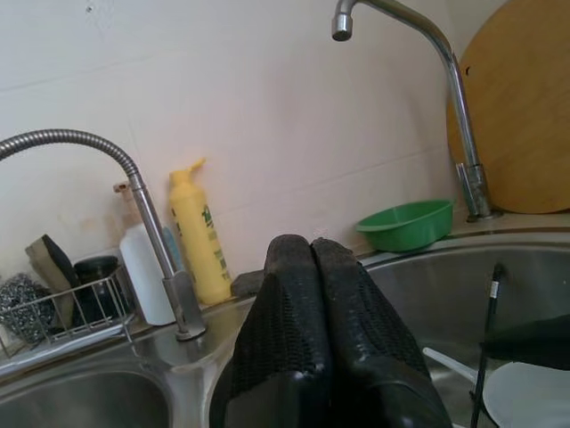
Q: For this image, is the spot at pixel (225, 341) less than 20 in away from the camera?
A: Yes.
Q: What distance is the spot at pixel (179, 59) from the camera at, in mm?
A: 512 mm.
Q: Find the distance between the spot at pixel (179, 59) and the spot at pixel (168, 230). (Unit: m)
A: 0.243 m.
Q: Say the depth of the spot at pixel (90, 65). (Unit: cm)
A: 48.6 cm.
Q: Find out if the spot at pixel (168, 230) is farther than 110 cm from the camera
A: No.
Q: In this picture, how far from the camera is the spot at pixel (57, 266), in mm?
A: 414 mm.
